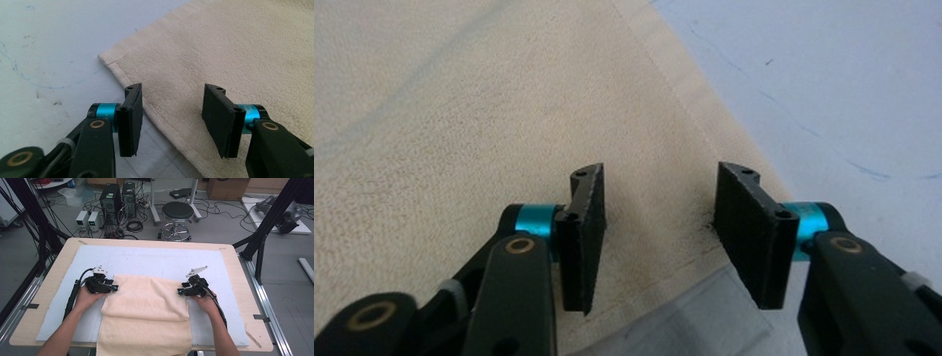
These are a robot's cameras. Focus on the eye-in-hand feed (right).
Who is nearer to the camera, the spot at pixel (x=351, y=177) or the towel at pixel (x=462, y=112)? Answer in a sentence.
I'd say the spot at pixel (x=351, y=177).

Who is nearer to the camera, the spot at pixel (x=780, y=271) or the spot at pixel (x=687, y=54)? Answer in a sentence.
I'd say the spot at pixel (x=780, y=271).

Who is nearer to the camera, the spot at pixel (x=530, y=263) or the spot at pixel (x=379, y=168)? Answer in a sentence.
I'd say the spot at pixel (x=530, y=263).

Who is nearer to the camera, the spot at pixel (x=797, y=253) or the spot at pixel (x=496, y=208)? Answer in a sentence.
I'd say the spot at pixel (x=797, y=253).

